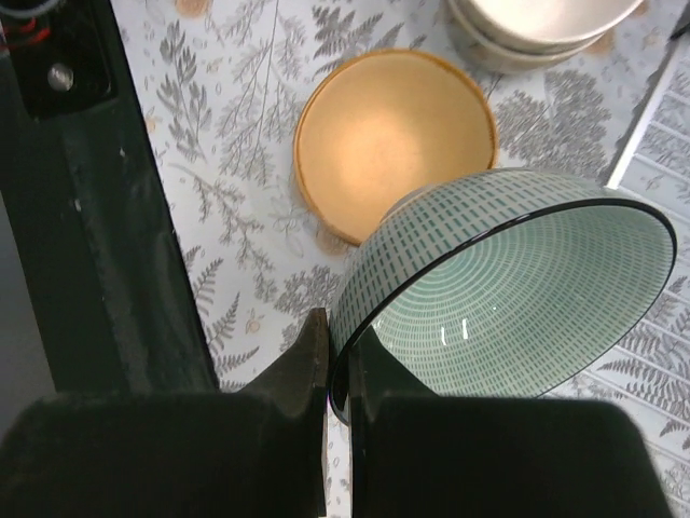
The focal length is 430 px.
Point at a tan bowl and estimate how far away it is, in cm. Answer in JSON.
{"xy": [396, 123], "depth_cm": 28.0}
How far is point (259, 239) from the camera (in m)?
0.320
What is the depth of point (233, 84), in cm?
32.3
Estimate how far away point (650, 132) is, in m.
0.316
